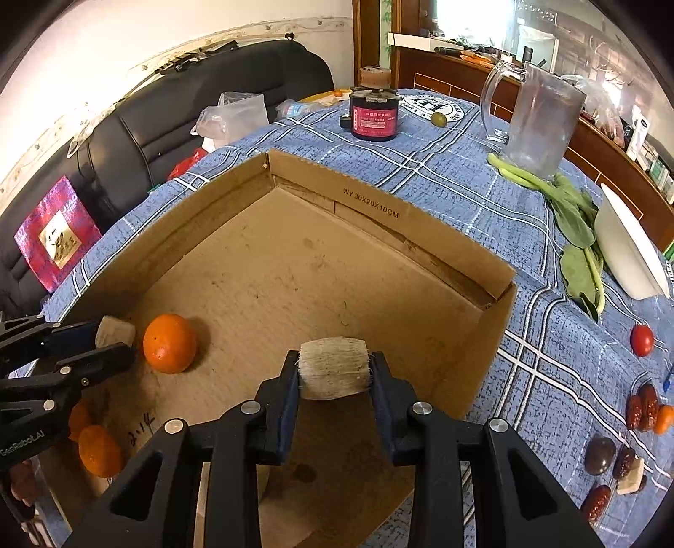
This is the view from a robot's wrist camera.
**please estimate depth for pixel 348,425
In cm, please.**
Around 11.3 centimetres.

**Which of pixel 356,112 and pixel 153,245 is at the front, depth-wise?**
Pixel 153,245.

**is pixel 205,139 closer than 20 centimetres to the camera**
No.

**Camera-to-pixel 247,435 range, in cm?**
Around 6.6 centimetres.

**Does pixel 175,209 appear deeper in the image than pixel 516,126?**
No.

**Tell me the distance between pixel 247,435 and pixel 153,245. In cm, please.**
Around 15.6 centimetres.

